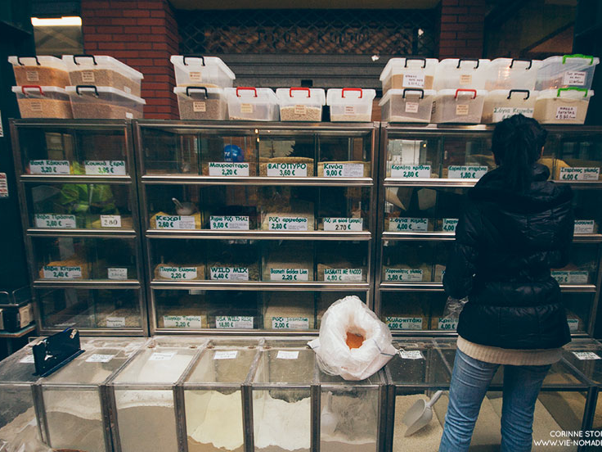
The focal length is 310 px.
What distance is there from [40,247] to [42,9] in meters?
3.02

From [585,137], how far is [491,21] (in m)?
2.13

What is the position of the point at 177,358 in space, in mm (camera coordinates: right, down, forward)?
(-885, 951, 2259)

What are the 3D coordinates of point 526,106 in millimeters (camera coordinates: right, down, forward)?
(1594, -847, 2210)

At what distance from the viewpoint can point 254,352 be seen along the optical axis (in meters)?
2.31

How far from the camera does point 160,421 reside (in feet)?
6.57

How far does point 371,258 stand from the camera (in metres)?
2.33

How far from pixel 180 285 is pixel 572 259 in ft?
10.3

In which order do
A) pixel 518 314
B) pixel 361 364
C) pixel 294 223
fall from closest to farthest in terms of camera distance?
pixel 518 314
pixel 361 364
pixel 294 223

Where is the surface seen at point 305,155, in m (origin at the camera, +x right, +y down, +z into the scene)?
(0.04, -0.54, 2.39)

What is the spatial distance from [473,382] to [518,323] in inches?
15.3

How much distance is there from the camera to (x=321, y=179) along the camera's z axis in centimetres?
224

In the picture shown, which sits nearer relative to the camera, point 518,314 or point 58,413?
point 518,314

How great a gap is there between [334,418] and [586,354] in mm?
1926

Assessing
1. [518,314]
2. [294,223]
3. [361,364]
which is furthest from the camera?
[294,223]

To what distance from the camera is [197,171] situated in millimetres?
2420

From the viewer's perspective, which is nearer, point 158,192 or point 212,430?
point 212,430

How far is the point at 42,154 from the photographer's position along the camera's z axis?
8.12 ft

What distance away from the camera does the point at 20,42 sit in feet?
8.06

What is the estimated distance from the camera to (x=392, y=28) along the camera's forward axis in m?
3.65

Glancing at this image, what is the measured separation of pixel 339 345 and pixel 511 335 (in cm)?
93

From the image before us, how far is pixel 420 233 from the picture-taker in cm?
230

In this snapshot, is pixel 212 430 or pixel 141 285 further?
pixel 141 285
